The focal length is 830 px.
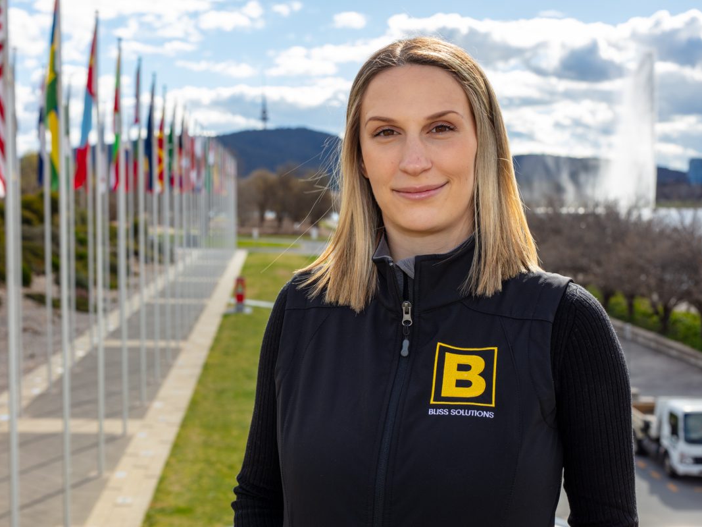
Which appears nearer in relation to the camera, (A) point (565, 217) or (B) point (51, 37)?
(B) point (51, 37)

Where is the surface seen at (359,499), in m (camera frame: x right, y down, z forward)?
(0.02, 0.57, 2.00)

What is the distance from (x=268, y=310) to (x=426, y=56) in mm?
35701

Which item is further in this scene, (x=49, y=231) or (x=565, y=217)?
(x=565, y=217)

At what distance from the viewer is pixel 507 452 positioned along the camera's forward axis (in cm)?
194

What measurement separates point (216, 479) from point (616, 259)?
24821 mm

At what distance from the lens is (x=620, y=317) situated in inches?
1491

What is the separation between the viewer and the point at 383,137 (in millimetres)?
2292

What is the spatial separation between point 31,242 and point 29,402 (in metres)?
24.1

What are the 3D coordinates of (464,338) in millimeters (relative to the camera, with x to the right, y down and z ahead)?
(282, 187, 2060)

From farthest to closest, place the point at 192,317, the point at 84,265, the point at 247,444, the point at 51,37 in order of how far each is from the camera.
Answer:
1. the point at 84,265
2. the point at 192,317
3. the point at 51,37
4. the point at 247,444

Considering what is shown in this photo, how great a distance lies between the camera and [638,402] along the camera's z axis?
20615 millimetres

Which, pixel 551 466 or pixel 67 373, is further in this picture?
pixel 67 373

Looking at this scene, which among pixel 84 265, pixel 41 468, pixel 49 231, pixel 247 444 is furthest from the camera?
pixel 84 265

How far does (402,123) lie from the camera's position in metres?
2.23

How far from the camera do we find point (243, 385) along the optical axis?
72.9ft

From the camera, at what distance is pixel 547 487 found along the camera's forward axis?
1988 mm

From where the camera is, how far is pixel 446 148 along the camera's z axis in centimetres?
222

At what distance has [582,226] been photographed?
122 ft

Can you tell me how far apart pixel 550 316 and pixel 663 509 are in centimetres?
1414

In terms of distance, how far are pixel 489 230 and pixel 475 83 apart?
39cm

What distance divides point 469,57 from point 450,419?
971mm

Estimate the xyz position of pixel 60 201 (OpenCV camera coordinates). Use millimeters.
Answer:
(-4191, -898, 11937)
